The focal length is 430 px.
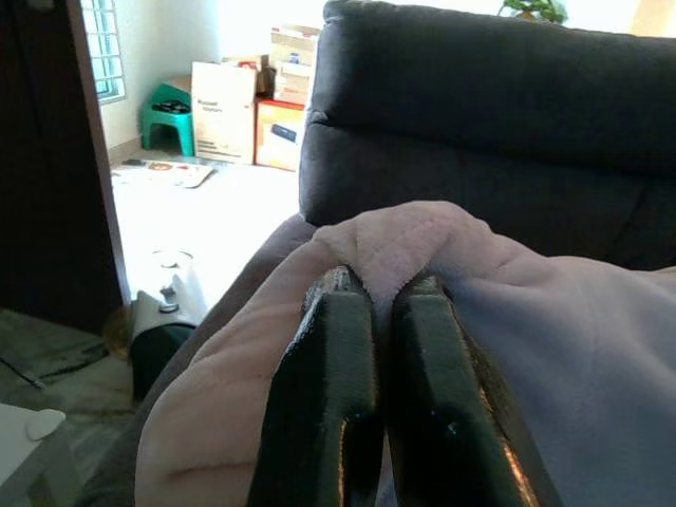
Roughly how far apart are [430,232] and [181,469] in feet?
0.243

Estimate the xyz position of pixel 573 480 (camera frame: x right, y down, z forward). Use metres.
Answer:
(0.050, 0.049, 0.092)

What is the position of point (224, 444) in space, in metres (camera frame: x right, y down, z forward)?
(-0.023, 0.039, 0.087)

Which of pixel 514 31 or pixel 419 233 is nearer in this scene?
pixel 419 233

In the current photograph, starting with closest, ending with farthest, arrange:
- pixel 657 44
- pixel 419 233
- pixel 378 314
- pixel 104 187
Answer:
pixel 378 314 → pixel 419 233 → pixel 657 44 → pixel 104 187

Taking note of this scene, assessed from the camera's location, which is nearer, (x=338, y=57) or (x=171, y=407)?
(x=171, y=407)

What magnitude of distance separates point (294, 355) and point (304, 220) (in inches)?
28.47

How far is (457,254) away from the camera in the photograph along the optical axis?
104mm

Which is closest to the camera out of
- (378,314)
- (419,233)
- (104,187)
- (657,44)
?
(378,314)

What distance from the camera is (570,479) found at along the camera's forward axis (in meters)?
0.092

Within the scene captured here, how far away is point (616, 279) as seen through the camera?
0.126 metres

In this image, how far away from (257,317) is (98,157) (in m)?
1.011

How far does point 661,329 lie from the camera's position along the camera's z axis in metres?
0.112

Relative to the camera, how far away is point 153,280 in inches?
43.99

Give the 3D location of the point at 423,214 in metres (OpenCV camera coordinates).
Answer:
(0.021, -0.009, 0.106)

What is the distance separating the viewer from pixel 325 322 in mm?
68

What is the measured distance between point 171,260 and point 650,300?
1.225 metres

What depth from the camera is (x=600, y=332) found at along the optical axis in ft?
0.338

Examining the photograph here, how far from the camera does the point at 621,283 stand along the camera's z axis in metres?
0.124

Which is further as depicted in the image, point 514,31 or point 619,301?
point 514,31

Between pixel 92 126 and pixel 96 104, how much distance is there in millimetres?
48

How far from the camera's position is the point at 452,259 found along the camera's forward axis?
0.337 feet

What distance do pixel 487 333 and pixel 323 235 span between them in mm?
46
